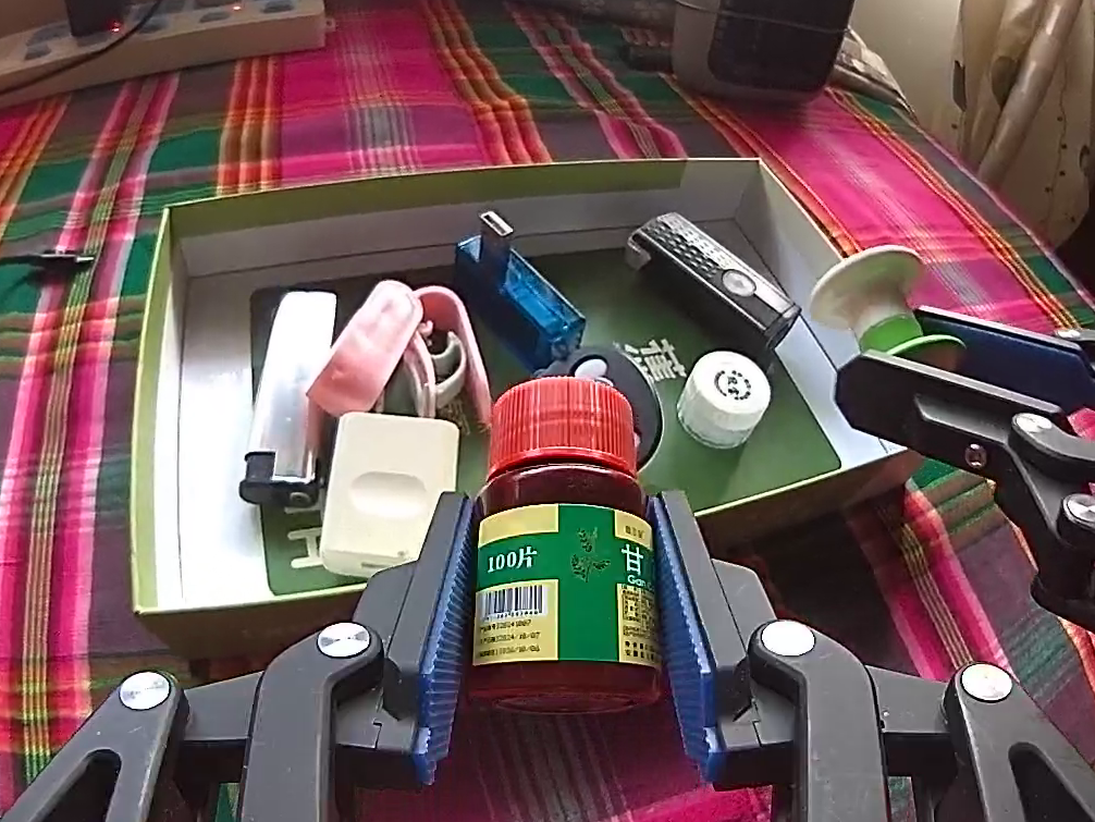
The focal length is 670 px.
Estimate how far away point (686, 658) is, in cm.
8.1
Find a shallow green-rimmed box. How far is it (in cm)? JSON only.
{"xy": [229, 578], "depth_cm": 15.7}
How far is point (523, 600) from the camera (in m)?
0.093
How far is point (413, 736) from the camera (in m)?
0.067
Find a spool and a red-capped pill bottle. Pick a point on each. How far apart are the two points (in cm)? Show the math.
Spool: at (863, 293), depth ≈ 15.5 cm
Red-capped pill bottle: at (567, 637), depth ≈ 8.8 cm
Gap across the image ≈ 9.2 cm
Depth gap = 15.5 - 8.8 = 6.7 cm
Straight-line distance = √(gap across the image² + depth gap²) = √(9.2² + 6.7²) = 11.4 cm
